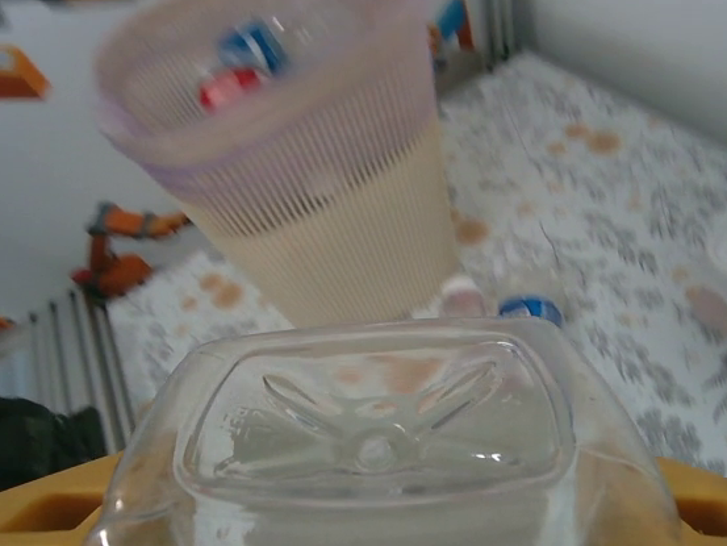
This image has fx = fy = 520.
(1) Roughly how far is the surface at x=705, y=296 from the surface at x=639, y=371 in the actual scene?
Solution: Approx. 8.4cm.
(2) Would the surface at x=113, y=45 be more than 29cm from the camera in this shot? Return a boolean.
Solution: True
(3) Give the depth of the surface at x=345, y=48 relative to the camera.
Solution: Approx. 31.7cm.
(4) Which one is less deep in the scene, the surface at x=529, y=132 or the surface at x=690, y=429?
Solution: The surface at x=690, y=429.
